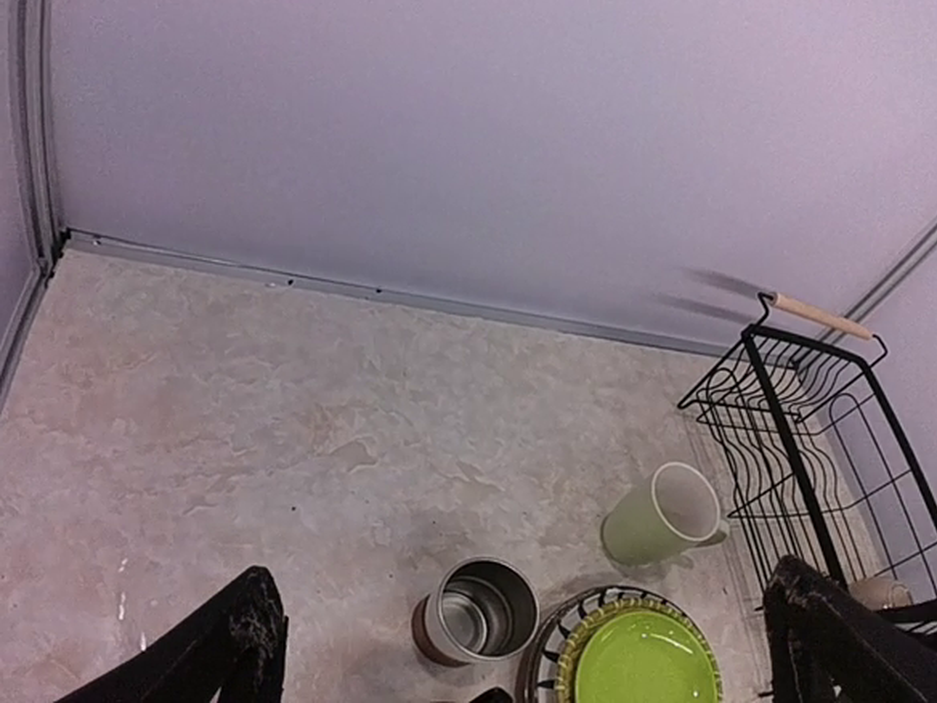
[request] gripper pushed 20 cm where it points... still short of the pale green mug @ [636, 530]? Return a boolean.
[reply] True
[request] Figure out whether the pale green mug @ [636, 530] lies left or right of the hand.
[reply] For the pale green mug @ [636, 530], it's right.
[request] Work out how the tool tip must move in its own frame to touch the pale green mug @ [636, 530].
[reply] It's 11.2 cm right, 30.4 cm down and 29.3 cm forward in the gripper's frame.
